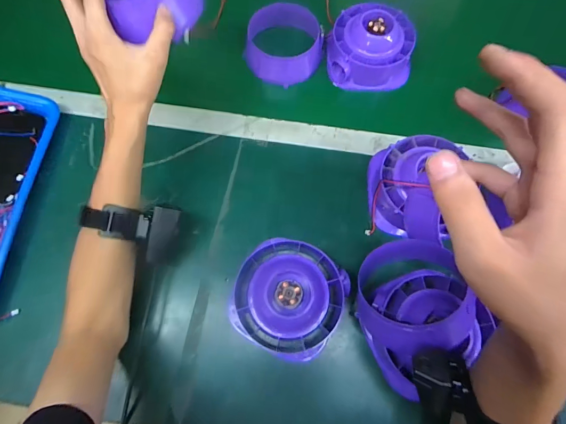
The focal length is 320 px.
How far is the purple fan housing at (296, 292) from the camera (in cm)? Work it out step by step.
Endpoints: (315, 246), (259, 346)
Real size ≈ 13.9 cm
Apparent size = √((315 - 259)² + (346 - 246)²) = 115 px
Depth = focal length × real size / apparent size = 320 × 13.9 / 115 = 38.7 cm
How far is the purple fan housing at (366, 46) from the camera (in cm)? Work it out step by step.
Endpoints: (326, 40), (416, 40)
Real size ≈ 14.7 cm
Apparent size = 416 - 326 = 90 px
Depth = focal length × real size / apparent size = 320 × 14.7 / 90 = 52.3 cm
